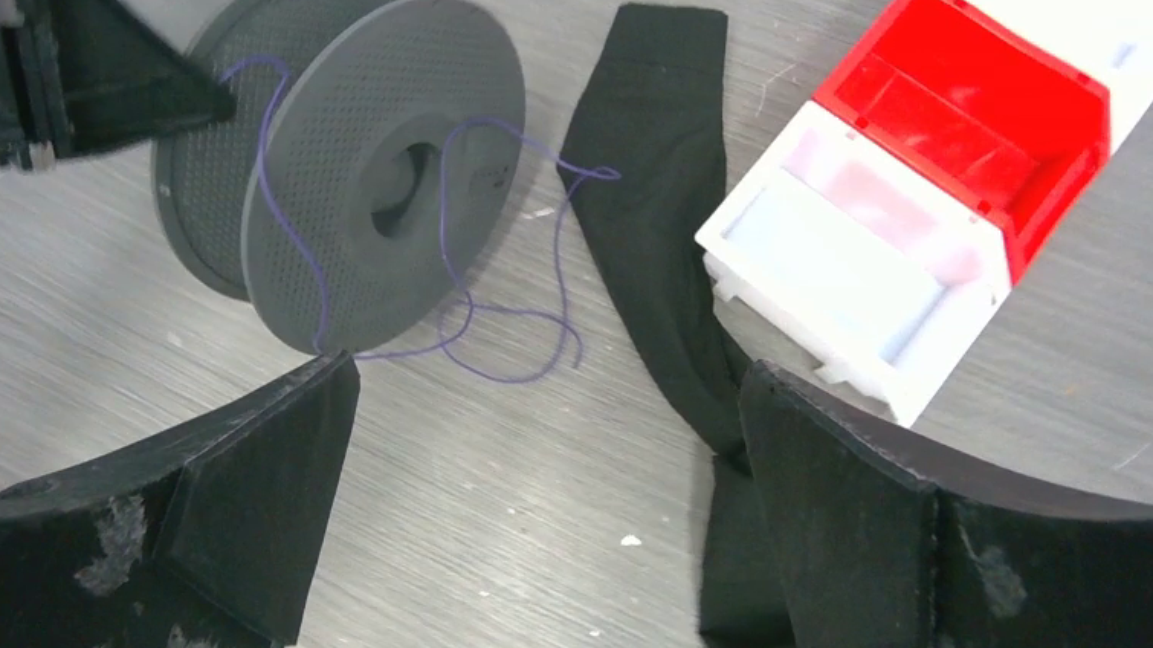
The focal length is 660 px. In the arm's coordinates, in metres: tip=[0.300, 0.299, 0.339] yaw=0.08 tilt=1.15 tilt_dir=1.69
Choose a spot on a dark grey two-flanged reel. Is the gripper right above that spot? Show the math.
Dark grey two-flanged reel: pixel (402, 60)
Going straight down, the gripper lands at: (592, 447)
Offset right in the image ≈ -0.074 m
Offset up in the image ≈ 0.155 m
Image right, in the arm's axes = (cos(yaw), sin(yaw)) = (cos(0.08), sin(0.08)) = (0.997, 0.080)
Image up, in the arm's axes = (-sin(yaw), cos(yaw)) = (-0.080, 0.997)
Move = offset right * image right + offset up * image up = -0.074 * (0.997, 0.080) + 0.155 * (-0.080, 0.997) = (-0.086, 0.149) m
New position = tip + move = (0.300, 0.299) + (-0.086, 0.149) = (0.214, 0.448) m
Distance to move = sqrt((-0.086)^2 + 0.149^2) = 0.172 m
Lined up (within 0.02 m)? 0.172 >= 0.02, so no
